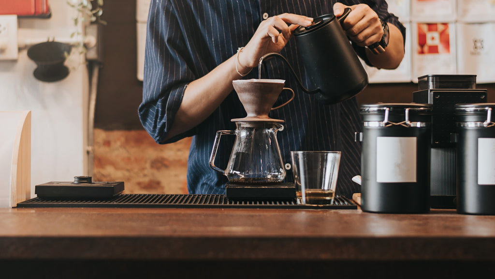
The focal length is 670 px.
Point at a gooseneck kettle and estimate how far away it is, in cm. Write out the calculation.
Position in the image: (327, 59)
Edge pixels: (310, 25), (348, 98)
Size in pixels = sqrt((348 - 310)^2 + (98 - 25)^2) = 82 px
True size ≈ 15.1 cm
Depth = focal length * true size / size in pixels = 670 * 15.1 / 82 = 123.4 cm
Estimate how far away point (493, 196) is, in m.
1.095
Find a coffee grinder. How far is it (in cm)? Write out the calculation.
Position in the image: (445, 128)
Edge pixels: (440, 207), (448, 74)
Size in pixels = sqrt((448 - 440)^2 + (207 - 74)^2) = 133 px
True size ≈ 23.9 cm
Depth = focal length * true size / size in pixels = 670 * 23.9 / 133 = 120.4 cm
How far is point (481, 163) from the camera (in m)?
1.098
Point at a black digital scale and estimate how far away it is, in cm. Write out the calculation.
Position in the image: (79, 189)
Edge pixels: (35, 190), (123, 188)
Size in pixels = sqrt((123 - 35)^2 + (190 - 188)^2) = 88 px
True size ≈ 16.6 cm
Depth = focal length * true size / size in pixels = 670 * 16.6 / 88 = 126.4 cm
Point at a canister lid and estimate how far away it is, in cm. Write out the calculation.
Position in the image: (395, 108)
Edge pixels: (361, 108), (431, 108)
Size in pixels = 431 - 361 = 70 px
True size ≈ 11.8 cm
Depth = focal length * true size / size in pixels = 670 * 11.8 / 70 = 112.9 cm
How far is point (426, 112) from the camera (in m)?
1.122
